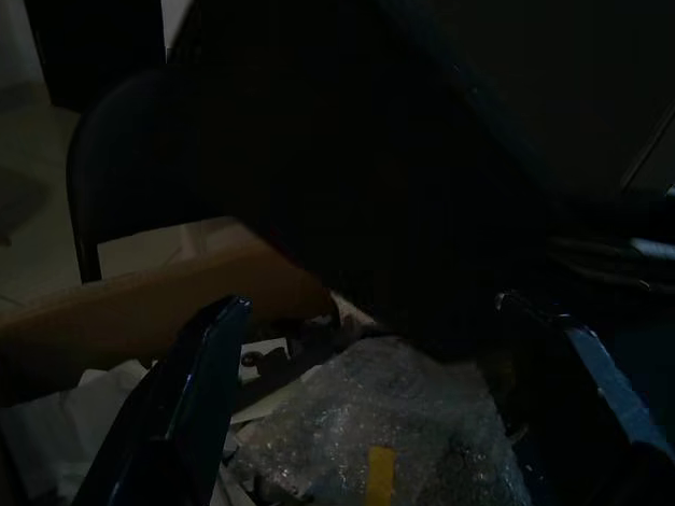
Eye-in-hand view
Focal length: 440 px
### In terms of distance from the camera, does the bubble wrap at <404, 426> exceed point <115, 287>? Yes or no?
No

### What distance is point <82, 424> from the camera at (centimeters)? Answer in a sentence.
From the lens, point <82, 424> is about 37.4 centimeters away.

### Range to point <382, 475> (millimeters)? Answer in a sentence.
Relative to the camera, point <382, 475> sits at a depth of 282 millimeters.

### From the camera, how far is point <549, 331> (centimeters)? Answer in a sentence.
The camera sees point <549, 331> at a depth of 8.4 centimeters.

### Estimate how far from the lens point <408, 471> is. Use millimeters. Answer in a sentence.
Looking through the camera, point <408, 471> is about 288 millimeters away.

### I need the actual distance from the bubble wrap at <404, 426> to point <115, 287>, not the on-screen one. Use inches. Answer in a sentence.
A string stretched from the bubble wrap at <404, 426> to point <115, 287> would measure 11.3 inches.

